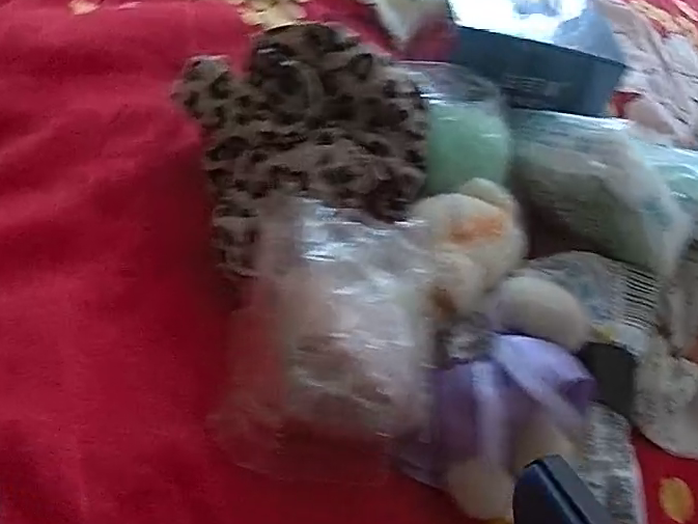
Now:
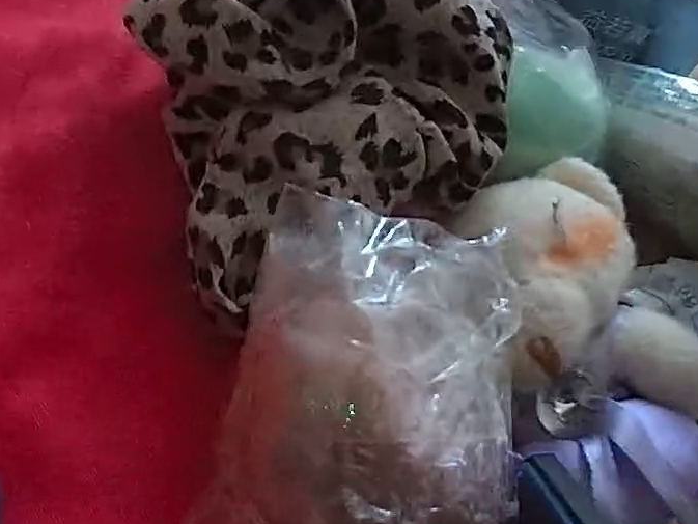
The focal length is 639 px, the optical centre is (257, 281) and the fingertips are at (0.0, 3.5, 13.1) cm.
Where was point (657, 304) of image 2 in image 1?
[543, 275]
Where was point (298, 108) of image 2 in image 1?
[284, 149]
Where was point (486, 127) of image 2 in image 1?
[411, 158]
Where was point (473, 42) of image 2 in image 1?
[393, 102]
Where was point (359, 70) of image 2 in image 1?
[323, 124]
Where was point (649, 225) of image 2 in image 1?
[555, 227]
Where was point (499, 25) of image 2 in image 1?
[417, 90]
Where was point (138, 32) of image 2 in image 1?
[181, 103]
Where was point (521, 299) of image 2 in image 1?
[428, 265]
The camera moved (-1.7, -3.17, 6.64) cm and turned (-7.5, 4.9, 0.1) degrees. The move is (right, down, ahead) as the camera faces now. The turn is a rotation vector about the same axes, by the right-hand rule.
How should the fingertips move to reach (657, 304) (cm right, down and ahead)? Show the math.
Match in image 1: (543, 275)
Lens distortion: too large to triangulate
Depth by eye ≈ 12.5 cm
Right of the camera ≈ 9.1 cm
Down from the camera ≈ 0.5 cm
From the fingertips = (right, down, depth) - fingertips = (9.1, 0.5, 12.5) - (0.0, 3.5, 13.1) = (9.1, -3.0, -0.6) cm
Between the fingers? no
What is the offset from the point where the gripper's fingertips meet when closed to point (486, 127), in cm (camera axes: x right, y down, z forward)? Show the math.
Match in image 1: (411, 158)
Lens distortion: noticeable, but triangulation still works here
Corrected for the turn = (411, 158) rotated by (7.5, -4.9, -0.1) degrees = (358, 71)
Parallax in x = 358 - 486 = -128 px
Pixels from centre = 358 - 257 = 101 px
Depth = (focal length × move right - pixels from centre × move ahead) / parallax = (639 × (-1.7) - 101 × 6.64) / (-128) = (-1086.3 - 670.64) / (-128) = -1756.94 / (-128) = 13.7 cm
Right of the camera ≈ 5.3 cm
Down from the camera ≈ -3.6 cm
From the fingertips = (right, down, depth) - fingertips = (5.3, -3.6, 13.7) - (0.0, 3.5, 13.1) = (5.3, -7.1, 0.6) cm
Between the fingers? no
